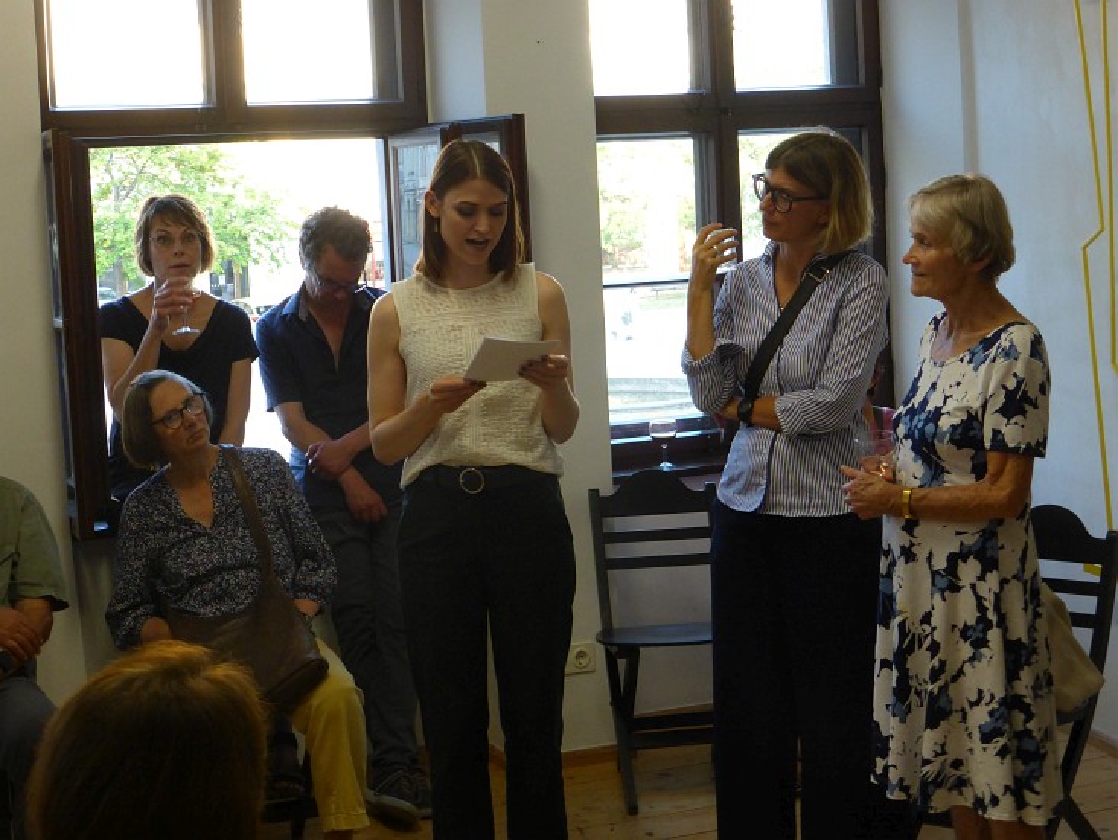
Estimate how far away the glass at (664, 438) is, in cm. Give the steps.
Edges: (662, 419), (662, 470)
Real size ~ 15.5 cm
Size in pixels = 470 - 419 = 51 px
Focal length ~ 2130 px
Distance from the camera = focal length * real size / size in pixels = 2130 * 15.5 / 51 = 647.4 cm
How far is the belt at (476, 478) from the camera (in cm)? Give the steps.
Edges: (414, 481), (558, 480)
Real size ~ 28.0 cm
Size in pixels = sqrt((558 - 414)**2 + (481 - 480)**2) = 144 px
Distance from the camera = focal length * real size / size in pixels = 2130 * 28.0 / 144 = 414.2 cm
